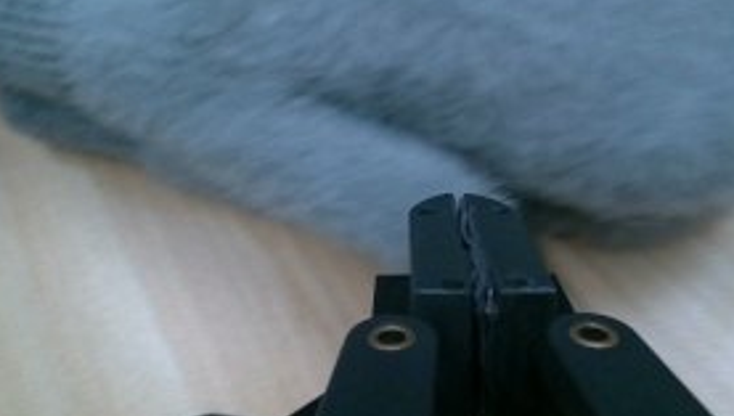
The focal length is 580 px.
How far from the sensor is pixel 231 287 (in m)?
0.17

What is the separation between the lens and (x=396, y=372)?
0.06 m

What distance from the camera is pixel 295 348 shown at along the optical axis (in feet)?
0.51

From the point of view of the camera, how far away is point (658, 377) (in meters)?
0.06

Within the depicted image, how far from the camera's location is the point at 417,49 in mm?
132

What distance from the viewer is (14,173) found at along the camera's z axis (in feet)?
0.66

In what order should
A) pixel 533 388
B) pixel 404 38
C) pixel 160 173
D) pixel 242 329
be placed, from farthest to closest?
pixel 160 173 → pixel 242 329 → pixel 404 38 → pixel 533 388

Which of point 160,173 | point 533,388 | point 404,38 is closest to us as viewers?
point 533,388

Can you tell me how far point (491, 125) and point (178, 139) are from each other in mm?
80

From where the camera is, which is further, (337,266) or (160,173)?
(160,173)

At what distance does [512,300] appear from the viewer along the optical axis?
7.3cm

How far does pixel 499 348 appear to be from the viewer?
0.243ft

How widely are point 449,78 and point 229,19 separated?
5.6cm

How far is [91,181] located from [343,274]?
0.09 m

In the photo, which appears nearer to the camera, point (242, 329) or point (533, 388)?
point (533, 388)

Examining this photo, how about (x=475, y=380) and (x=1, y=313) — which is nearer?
(x=475, y=380)

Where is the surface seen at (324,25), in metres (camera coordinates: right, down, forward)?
(-0.010, -0.044, 0.137)

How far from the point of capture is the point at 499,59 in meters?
0.13

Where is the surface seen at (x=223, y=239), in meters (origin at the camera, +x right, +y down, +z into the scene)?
(-0.042, 0.009, 0.175)

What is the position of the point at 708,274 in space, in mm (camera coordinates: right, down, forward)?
(91, 18, 146)

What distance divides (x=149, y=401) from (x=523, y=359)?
117 millimetres

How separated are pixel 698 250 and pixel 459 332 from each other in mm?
107

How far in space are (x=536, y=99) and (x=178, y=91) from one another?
0.288 ft
